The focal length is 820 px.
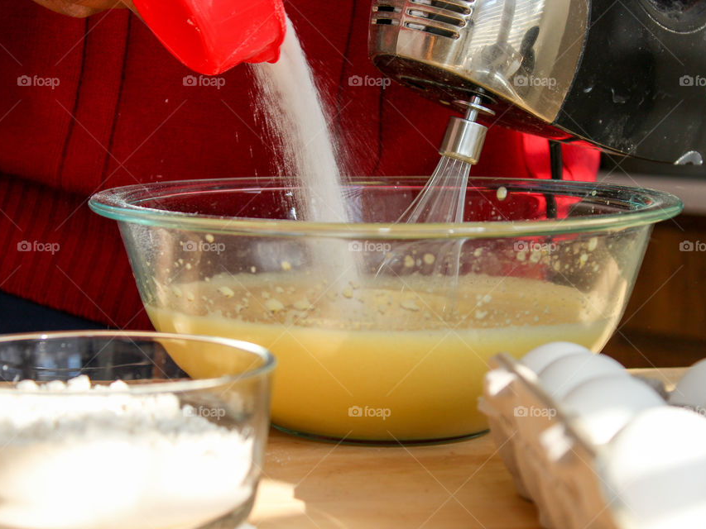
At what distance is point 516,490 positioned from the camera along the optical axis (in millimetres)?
411

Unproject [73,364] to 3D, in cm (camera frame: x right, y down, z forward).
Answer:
(-14, 5, 41)

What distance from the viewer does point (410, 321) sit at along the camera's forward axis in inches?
18.1

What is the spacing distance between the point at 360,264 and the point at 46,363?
0.57ft

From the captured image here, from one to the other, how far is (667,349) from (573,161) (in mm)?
1264

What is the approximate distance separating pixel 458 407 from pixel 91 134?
0.57 metres

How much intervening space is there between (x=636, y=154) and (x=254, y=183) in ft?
0.97

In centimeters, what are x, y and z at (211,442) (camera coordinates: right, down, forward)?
(-5, 7, 32)

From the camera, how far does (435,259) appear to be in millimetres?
448

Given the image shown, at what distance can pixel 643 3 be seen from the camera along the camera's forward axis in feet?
1.82

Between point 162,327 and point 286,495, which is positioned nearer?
point 286,495

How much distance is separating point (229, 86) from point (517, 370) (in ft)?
2.02

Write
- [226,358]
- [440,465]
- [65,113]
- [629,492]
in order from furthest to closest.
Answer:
[65,113] → [440,465] → [226,358] → [629,492]

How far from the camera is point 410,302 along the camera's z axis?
464 mm

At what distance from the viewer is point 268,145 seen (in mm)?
874

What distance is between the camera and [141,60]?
875mm

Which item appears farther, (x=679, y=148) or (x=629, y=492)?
(x=679, y=148)

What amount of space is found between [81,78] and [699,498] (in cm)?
77

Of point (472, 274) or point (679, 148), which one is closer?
point (472, 274)

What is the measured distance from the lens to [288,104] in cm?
68

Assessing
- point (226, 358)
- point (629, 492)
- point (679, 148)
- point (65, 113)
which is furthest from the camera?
point (65, 113)

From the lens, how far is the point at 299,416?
48 centimetres

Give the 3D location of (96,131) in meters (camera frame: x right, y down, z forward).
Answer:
(-0.27, -0.14, 0.87)
